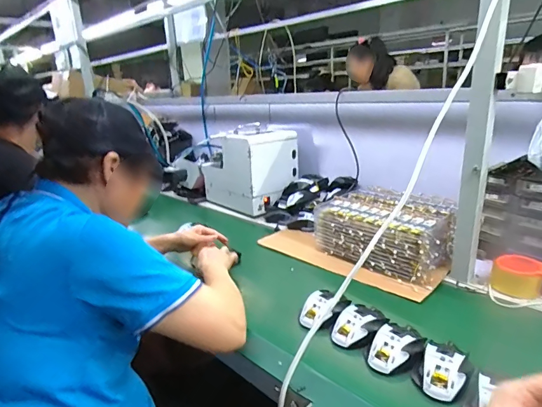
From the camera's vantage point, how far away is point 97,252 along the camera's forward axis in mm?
544

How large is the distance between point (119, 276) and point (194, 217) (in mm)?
916

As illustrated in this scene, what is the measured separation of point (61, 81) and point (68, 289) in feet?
7.935

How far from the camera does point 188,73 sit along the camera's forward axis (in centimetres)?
224.0

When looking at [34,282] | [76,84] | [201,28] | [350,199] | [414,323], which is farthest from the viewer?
[76,84]

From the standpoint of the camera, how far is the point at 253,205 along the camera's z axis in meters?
1.250

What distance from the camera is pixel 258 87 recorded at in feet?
7.941

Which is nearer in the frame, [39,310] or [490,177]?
[39,310]

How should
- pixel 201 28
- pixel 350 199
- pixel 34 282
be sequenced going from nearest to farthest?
pixel 34 282
pixel 350 199
pixel 201 28

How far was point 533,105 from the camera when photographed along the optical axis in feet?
2.878

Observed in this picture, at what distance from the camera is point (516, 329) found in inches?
29.71

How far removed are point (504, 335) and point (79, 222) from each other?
0.819m

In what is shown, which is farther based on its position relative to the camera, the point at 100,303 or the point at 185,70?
the point at 185,70

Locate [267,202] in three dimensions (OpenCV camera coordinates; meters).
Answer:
(-0.013, -0.003, 1.291)

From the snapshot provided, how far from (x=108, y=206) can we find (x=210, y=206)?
31.46 inches

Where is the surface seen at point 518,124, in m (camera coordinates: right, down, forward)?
(0.590, -0.189, 0.901)

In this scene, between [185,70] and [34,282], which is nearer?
[34,282]

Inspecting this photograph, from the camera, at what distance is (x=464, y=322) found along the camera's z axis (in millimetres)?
808

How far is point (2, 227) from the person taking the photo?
1.872 feet

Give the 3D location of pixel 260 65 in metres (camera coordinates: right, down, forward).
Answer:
(-0.066, -0.845, 2.302)

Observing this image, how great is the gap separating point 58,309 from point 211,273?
0.909 ft

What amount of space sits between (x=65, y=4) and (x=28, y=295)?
5.218ft

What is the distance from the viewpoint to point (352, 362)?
0.613 m
